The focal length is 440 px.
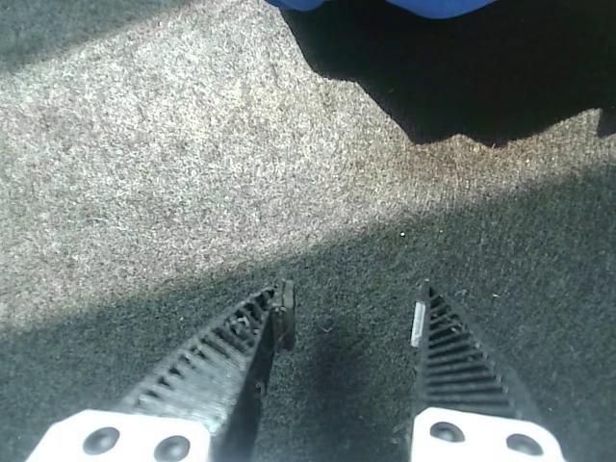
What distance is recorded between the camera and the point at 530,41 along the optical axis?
14.3cm

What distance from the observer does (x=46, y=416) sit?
15.1 cm

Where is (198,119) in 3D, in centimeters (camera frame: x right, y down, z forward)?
(-3.6, -3.7, 15.0)

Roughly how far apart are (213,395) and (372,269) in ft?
0.244

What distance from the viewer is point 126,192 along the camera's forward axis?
0.507 feet

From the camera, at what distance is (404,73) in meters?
0.146

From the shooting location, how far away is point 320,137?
0.145 metres

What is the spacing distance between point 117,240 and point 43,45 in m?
0.079

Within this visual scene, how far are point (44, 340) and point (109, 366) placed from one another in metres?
0.026

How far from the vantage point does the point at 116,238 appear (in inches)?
6.06

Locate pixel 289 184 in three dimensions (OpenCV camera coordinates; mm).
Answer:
(-5, -14, 145)

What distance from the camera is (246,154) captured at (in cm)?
14.8

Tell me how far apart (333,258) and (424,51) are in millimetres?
75

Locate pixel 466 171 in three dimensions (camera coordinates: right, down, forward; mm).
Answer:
(53, -18, 142)

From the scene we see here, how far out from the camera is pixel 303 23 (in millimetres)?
151

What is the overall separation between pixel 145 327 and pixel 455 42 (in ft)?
0.465

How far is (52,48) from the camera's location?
16.2 cm

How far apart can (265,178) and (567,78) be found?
4.04 inches
